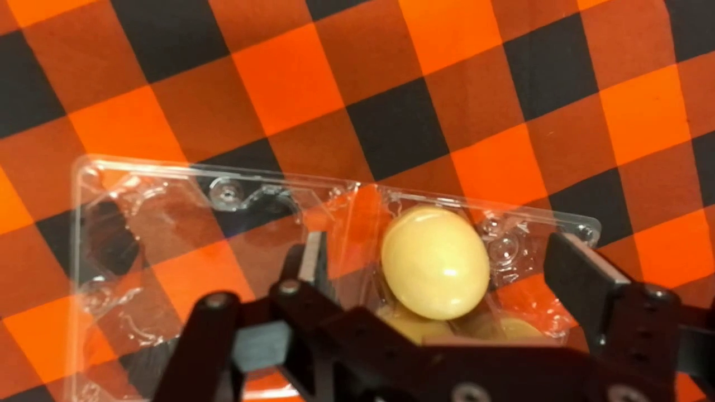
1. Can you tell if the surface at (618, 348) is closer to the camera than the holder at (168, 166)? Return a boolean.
true
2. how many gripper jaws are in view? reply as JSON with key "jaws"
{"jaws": 2}
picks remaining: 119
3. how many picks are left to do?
There are 119 picks remaining.
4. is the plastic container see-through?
yes, it's clear
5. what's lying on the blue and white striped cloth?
the cloth is actually orange and black checked; a clear plastic carton is on it
